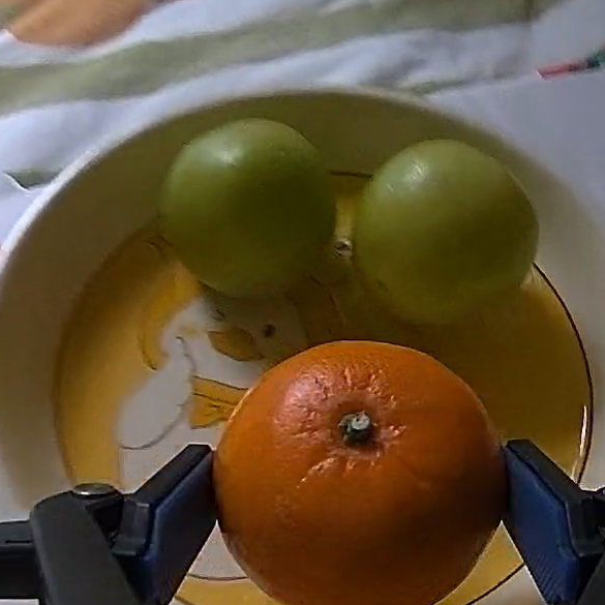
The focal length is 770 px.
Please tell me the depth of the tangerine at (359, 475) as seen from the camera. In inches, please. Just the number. 4.9
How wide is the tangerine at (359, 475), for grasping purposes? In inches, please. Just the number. 2.0
